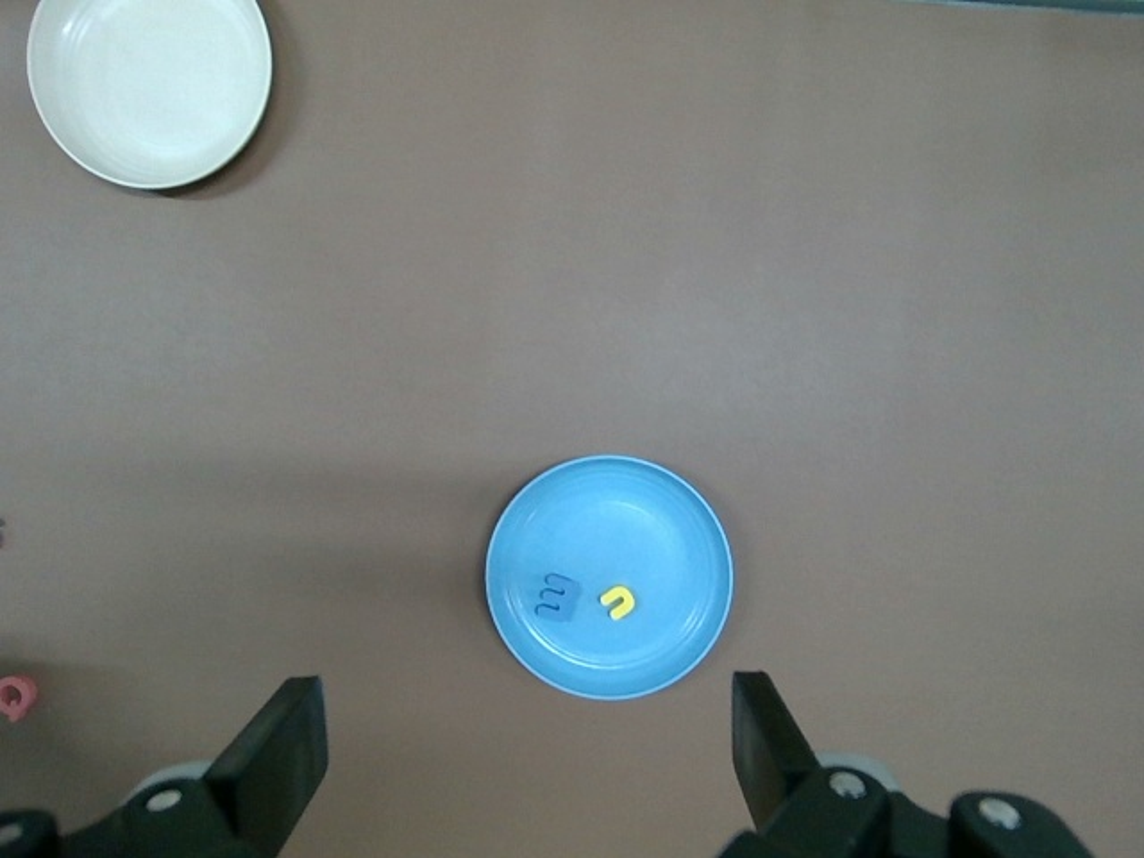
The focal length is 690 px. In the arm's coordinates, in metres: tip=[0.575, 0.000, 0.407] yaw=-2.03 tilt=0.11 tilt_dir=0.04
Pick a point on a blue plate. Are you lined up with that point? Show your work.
Blue plate: at (610, 572)
Going straight down, the gripper lands at: (584, 494)
Gap right in the image ≈ 0.020 m
Gap up in the image ≈ -0.065 m
Image right, in the arm's axes = (cos(yaw), sin(yaw)) = (cos(-2.03), sin(-2.03)) = (-0.443, -0.896)
Image up, in the arm's axes = (-sin(yaw), cos(yaw)) = (0.896, -0.443)
Move = gap right × image right + gap up × image up = 0.020 × (-0.443, -0.896) + (-0.065) × (0.896, -0.443) = (-0.067, 0.011) m
Goal = tip + move = (0.575, 0.000) + (-0.067, 0.011) = (0.508, 0.011) m
Distance to move = √((-0.067)² + 0.011²) = 0.068 m
Lined up (within 0.02 m)? 0.068 ≥ 0.02, so no
